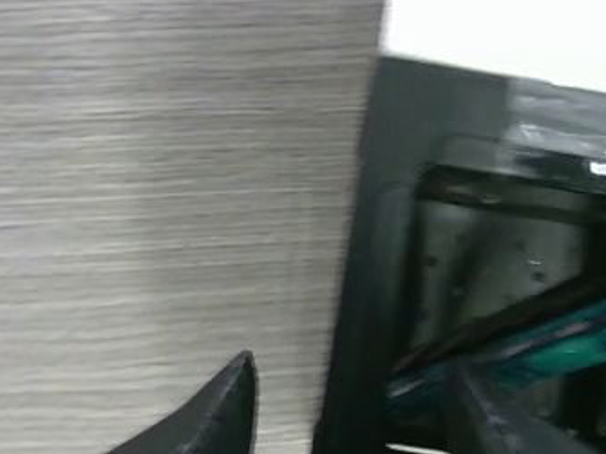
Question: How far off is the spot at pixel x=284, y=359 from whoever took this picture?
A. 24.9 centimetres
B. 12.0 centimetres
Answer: A

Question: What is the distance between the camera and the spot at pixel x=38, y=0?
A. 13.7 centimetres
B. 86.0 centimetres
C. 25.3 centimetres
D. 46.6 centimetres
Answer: C

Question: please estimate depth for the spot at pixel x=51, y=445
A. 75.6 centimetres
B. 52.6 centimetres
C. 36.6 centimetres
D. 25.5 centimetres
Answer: D

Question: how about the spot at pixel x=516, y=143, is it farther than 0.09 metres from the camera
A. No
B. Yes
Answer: B

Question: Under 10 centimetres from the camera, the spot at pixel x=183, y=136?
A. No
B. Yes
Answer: A

